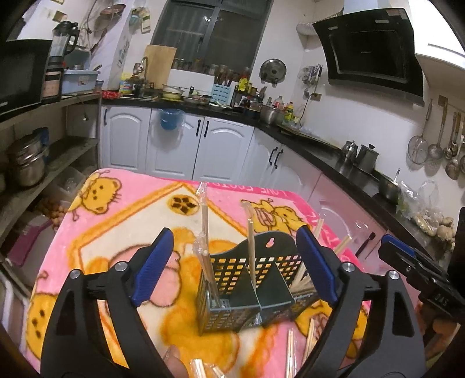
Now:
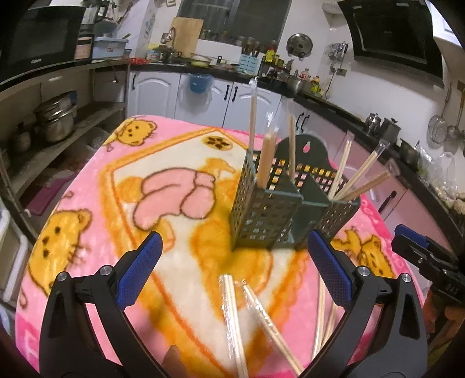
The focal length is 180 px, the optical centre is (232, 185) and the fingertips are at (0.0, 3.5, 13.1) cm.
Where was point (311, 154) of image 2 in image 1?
[275, 247]
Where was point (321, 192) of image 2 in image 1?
[285, 284]
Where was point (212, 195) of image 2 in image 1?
[177, 278]
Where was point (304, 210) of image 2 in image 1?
[265, 309]
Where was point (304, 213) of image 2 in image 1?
[266, 308]
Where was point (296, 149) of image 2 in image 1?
[255, 250]
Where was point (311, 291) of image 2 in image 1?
[278, 362]
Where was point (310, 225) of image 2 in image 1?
[275, 313]
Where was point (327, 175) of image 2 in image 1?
[294, 260]
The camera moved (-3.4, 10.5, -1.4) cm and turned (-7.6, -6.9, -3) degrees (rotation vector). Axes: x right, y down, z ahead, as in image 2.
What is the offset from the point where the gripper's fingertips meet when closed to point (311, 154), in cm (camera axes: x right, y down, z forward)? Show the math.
In image 1: (275, 247)
Lens distortion: too large to triangulate
Depth: about 24.7 cm
Right of the camera: about 11.8 cm
Down from the camera: about -4.6 cm
Offset = (right, down, depth) - fingertips = (11.8, -4.6, 24.7) - (0.0, 3.5, 13.1) = (11.8, -8.1, 11.6) cm
Between the fingers? no
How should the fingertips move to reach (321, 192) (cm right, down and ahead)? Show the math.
In image 1: (285, 284)
Lens distortion: too large to triangulate
Depth: about 22.9 cm
Right of the camera: about 12.5 cm
Down from the camera: about 0.9 cm
Offset = (right, down, depth) - fingertips = (12.5, 0.9, 22.9) - (0.0, 3.5, 13.1) = (12.5, -2.6, 9.8) cm
Between the fingers? no
